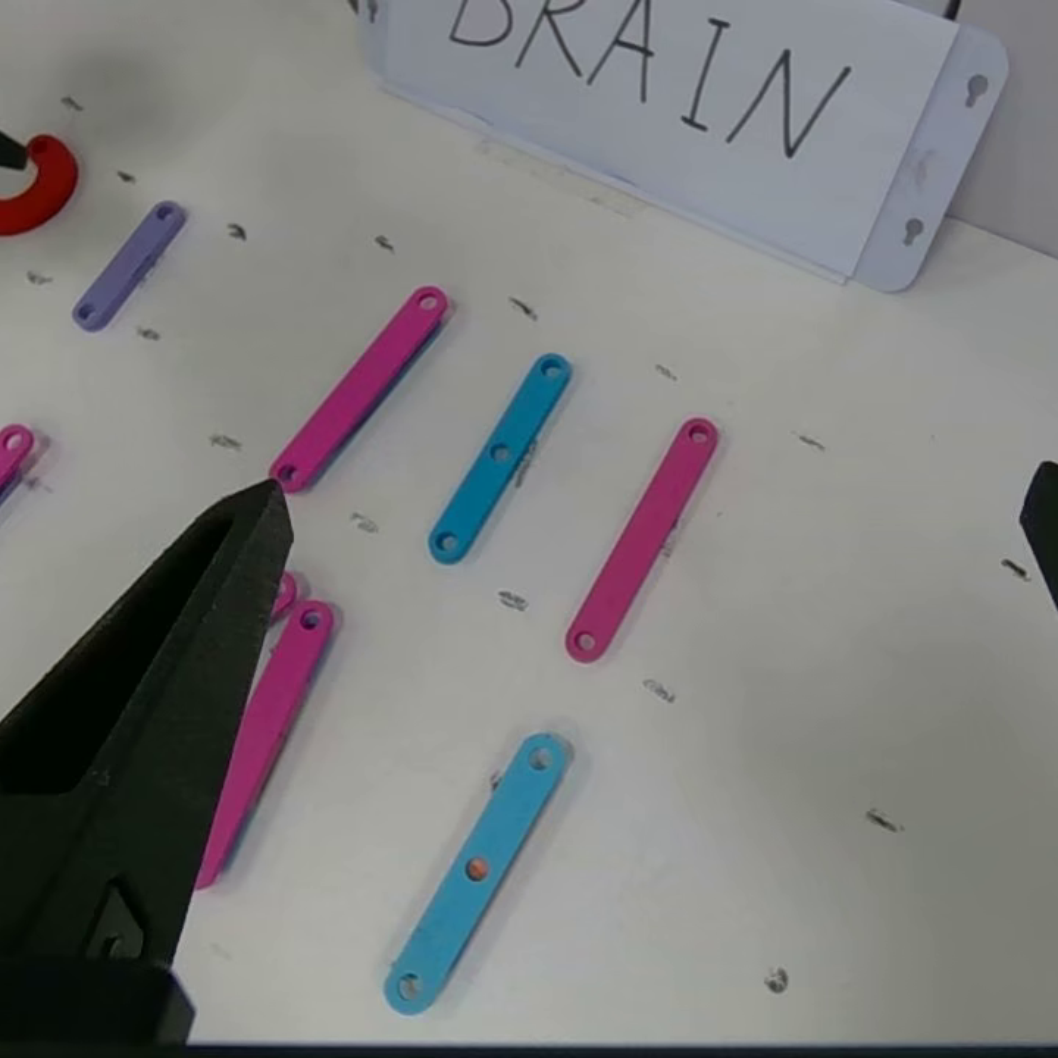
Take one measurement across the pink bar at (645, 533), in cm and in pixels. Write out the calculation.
Physical size: about 13.0 cm
Opposite edges: (576, 660), (707, 420)
Apparent size = sqrt((707 - 576)^2 + (660 - 420)^2) = 273 px
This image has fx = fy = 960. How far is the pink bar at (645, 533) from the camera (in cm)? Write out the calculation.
Distance = focal length * physical size / apparent size = 960 * 13.0 / 273 = 45.7 cm
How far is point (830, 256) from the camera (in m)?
0.48
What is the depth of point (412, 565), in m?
0.44
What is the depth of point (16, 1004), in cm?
6.9
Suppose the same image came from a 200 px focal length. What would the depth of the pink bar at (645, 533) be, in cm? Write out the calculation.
Distance = focal length * physical size / apparent size = 200 * 13.0 / 273 = 9.5 cm
